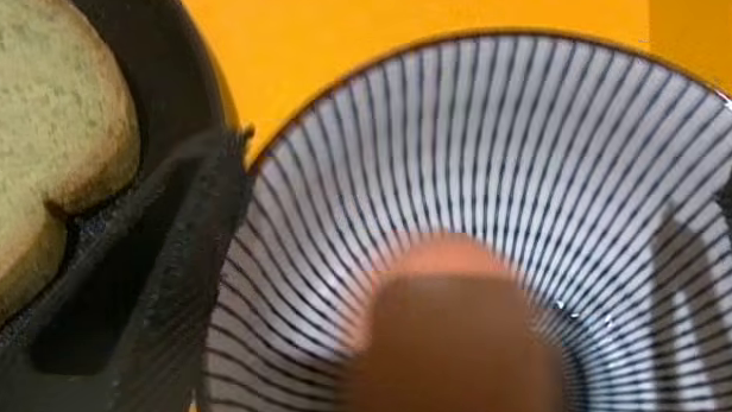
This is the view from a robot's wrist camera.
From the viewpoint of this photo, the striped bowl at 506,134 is 15 cm away.
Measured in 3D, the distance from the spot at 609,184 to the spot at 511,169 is 2 cm.
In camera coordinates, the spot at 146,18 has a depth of 18 cm.
